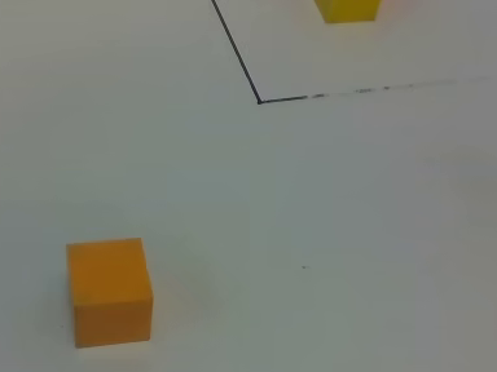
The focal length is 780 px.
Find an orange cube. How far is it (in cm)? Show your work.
Position in the image: (109, 291)
Opposite edges: (106, 240), (116, 344)
Span in pixels = sqrt((116 - 106)^2 + (344 - 240)^2) = 104 px
Real span: about 5.5 cm
Distance = focal length * real span / span in pixels = 780 * 5.5 / 104 = 41.2 cm
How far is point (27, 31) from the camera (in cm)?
57.1
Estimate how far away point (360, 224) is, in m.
0.469
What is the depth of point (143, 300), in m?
0.383
